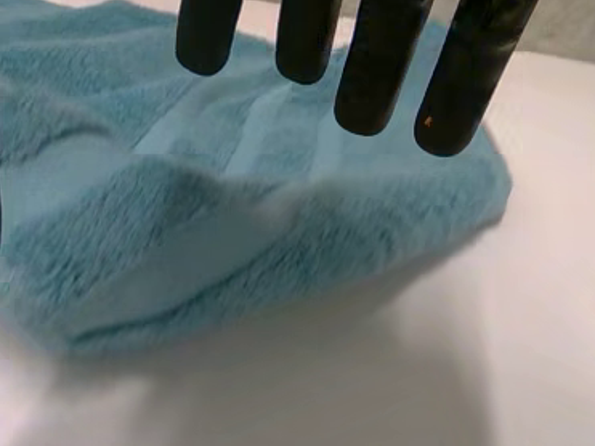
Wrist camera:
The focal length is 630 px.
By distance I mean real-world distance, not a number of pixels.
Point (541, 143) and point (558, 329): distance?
Around 0.203 m
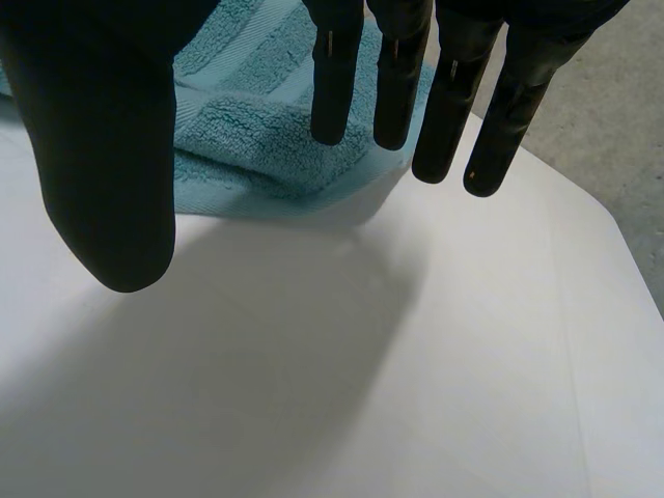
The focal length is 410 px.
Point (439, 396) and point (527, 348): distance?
Around 0.084 m
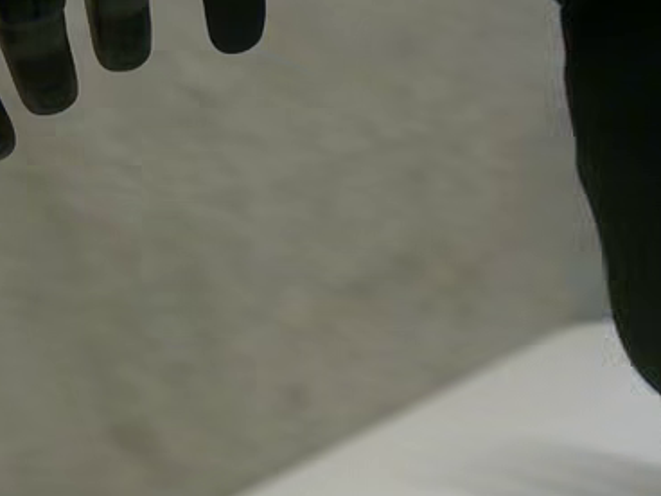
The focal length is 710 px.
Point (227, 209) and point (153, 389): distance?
Around 0.196 m
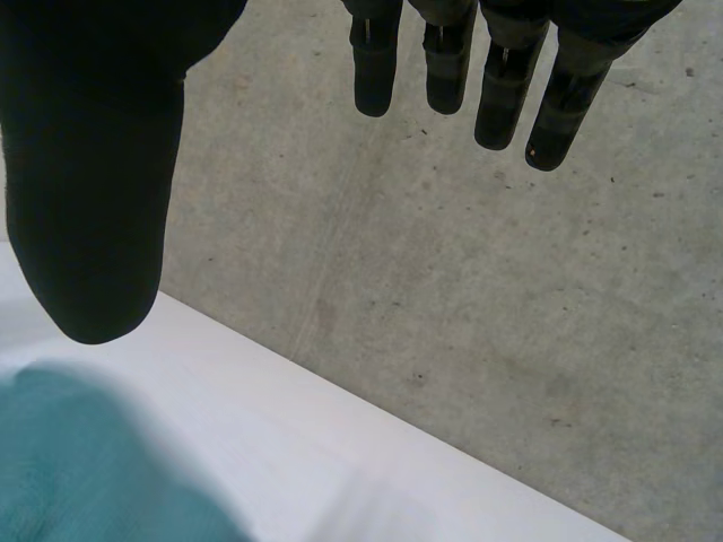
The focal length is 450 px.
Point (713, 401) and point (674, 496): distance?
Around 0.141 m
